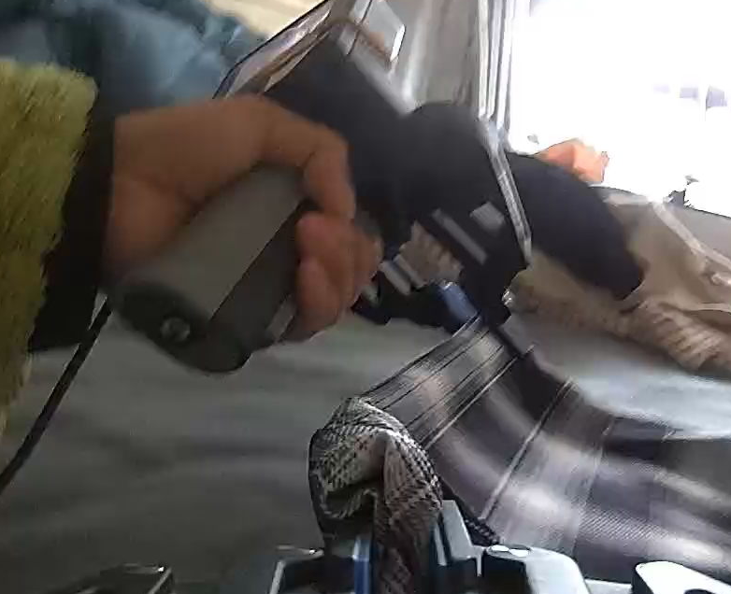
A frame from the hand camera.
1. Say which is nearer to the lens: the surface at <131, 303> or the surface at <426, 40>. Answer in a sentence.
Of the surface at <131, 303> and the surface at <426, 40>, nearest the camera position is the surface at <131, 303>.
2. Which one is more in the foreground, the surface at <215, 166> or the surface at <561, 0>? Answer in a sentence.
Out of the surface at <215, 166> and the surface at <561, 0>, closest to the camera is the surface at <215, 166>.
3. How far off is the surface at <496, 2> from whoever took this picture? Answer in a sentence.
From where the picture was taken, the surface at <496, 2> is about 2.51 m away.
